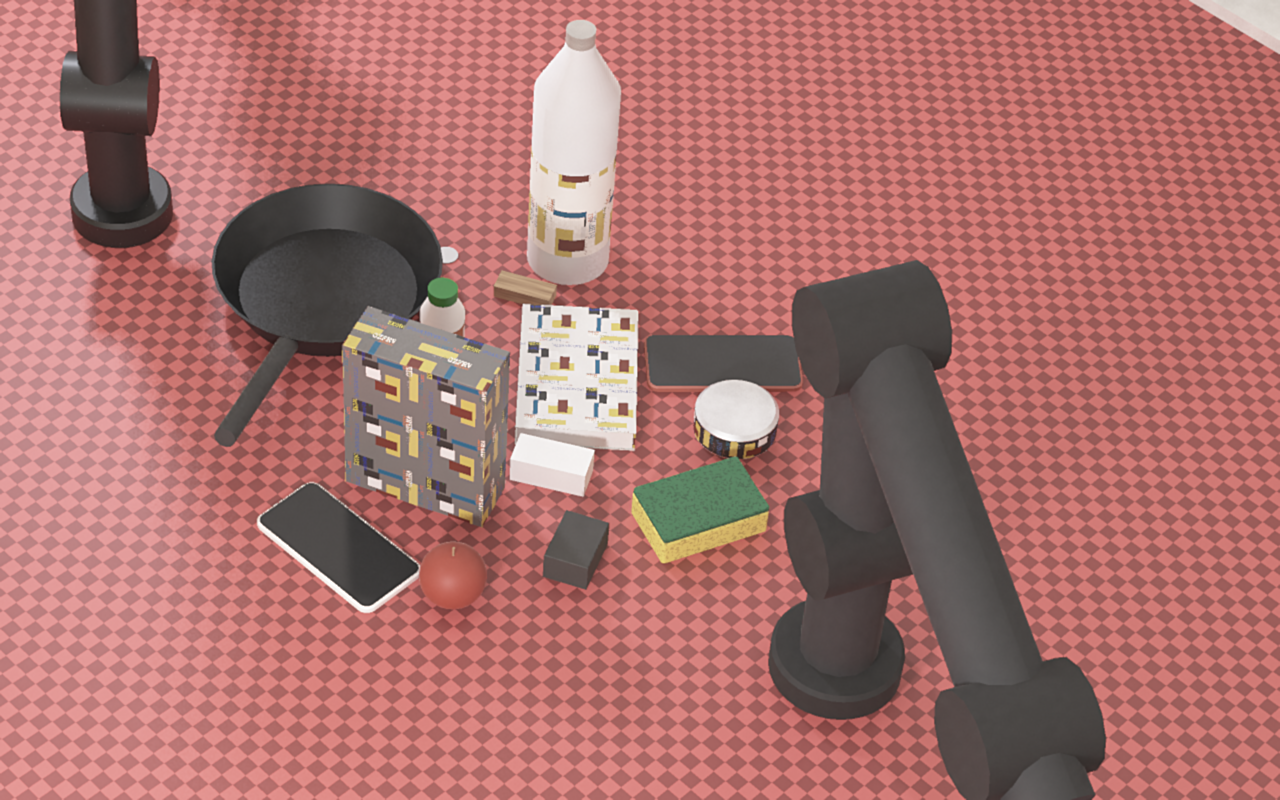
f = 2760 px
With the box near x=575, y=549 as zero, what's the depth of the spot at x=1130, y=83 in m?
Answer:
0.59
How far from the camera would you say the phone near x=721, y=362 is in m?
Answer:
2.86
Compute the depth of the spot at x=594, y=182 in camera coordinates. [m]
Answer:
2.84
Looking at this photo, what's the depth of the book near x=578, y=376 in m?
Answer:
2.81
quick q: the spot at x=460, y=419 under 4 m from the cam?
Answer:
Yes.
need distance the phone near x=721, y=362 to the book near x=578, y=376
[m]
Answer:
0.16
What's the range from the camera to the spot at x=938, y=777 in m?
Answer:
2.52
